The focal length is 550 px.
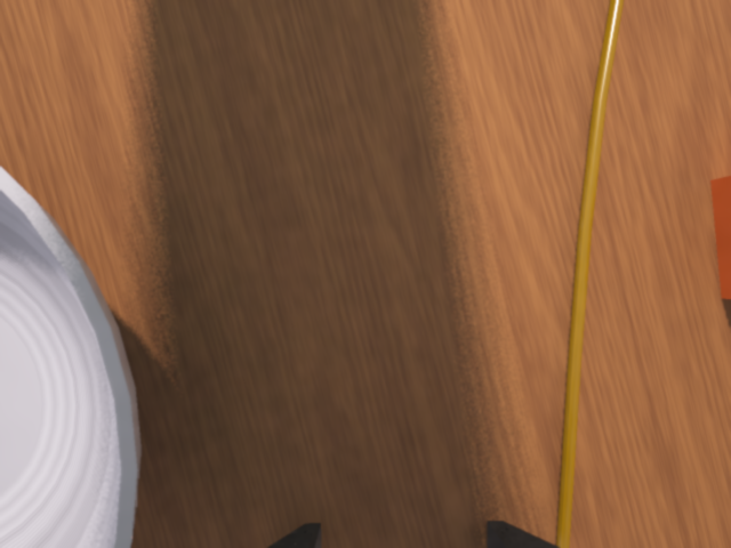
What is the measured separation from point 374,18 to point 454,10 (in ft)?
0.073

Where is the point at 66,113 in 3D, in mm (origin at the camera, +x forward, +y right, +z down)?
(152, -83, -45)

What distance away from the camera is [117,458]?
12.6cm

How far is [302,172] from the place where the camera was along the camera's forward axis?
0.153 m

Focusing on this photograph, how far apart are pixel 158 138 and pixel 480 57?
93 mm

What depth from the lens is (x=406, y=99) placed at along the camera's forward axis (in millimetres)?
153

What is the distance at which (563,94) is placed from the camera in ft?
0.503

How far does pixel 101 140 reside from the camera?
15.2 centimetres

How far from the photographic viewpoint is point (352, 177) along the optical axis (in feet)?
0.503

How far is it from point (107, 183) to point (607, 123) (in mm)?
140

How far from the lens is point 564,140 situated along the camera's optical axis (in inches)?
6.04

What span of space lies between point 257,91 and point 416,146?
0.153 ft

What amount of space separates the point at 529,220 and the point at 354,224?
4.9cm

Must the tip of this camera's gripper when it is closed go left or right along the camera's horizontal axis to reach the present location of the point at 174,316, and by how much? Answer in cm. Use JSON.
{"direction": "left", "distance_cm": 6.4}

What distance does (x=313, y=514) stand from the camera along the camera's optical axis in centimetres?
15.5

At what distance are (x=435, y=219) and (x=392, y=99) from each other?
0.036 metres

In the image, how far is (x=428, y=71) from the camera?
0.501 feet

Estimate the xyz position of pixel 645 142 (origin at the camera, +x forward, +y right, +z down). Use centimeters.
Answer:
(15.4, 7.9, -3.7)

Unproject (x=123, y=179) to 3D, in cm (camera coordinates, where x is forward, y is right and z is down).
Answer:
(15.3, -6.7, -2.6)

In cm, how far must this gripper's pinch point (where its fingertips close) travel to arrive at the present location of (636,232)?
10.8

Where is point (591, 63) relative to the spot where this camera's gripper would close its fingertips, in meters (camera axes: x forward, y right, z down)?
(0.000, 0.052, -0.133)
